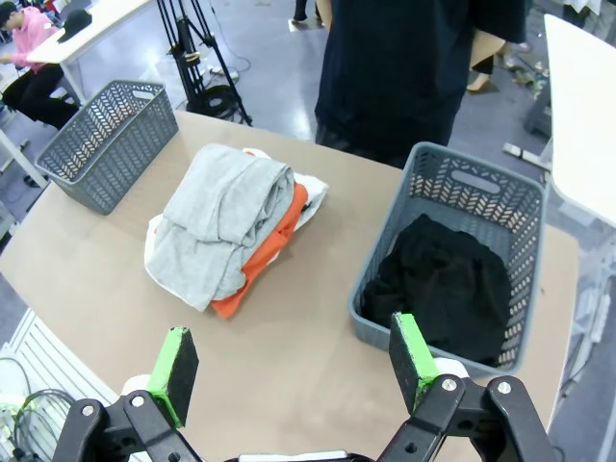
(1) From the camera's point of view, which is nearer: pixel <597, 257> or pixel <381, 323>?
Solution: Pixel <381, 323>.
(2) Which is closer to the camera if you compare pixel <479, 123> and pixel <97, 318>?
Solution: Pixel <97, 318>.
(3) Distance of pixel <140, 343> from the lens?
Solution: 521 millimeters.
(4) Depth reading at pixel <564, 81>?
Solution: 803 millimeters.
